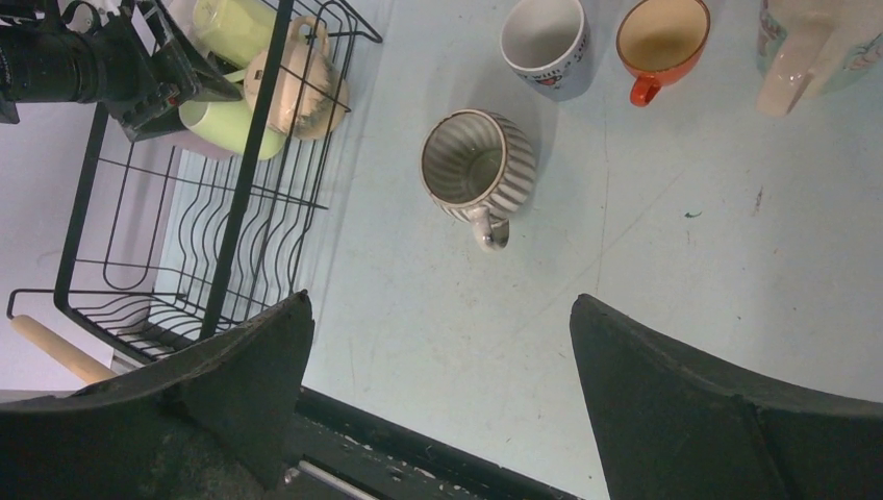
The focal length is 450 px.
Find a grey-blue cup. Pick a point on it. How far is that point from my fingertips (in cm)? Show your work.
Where the fingertips would meet: pixel (440, 301), depth: about 14.9 cm
Grey-blue cup: pixel (544, 36), depth: about 38.1 cm
Ahead = object depth - fingertip depth = 38.1 - 14.9 = 23.2 cm
Right of the fingertips: about 8.6 cm
Down from the fingertips: about -19.9 cm
Distance = sqrt(ahead^2 + right^2 + down^2) = sqrt(23.2^2 + 8.6^2 + (-19.9)^2) = 31.8 cm
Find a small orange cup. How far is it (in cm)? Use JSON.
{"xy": [666, 25], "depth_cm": 35.1}
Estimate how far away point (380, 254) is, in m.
0.511
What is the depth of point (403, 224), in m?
0.501
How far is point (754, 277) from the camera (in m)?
0.339
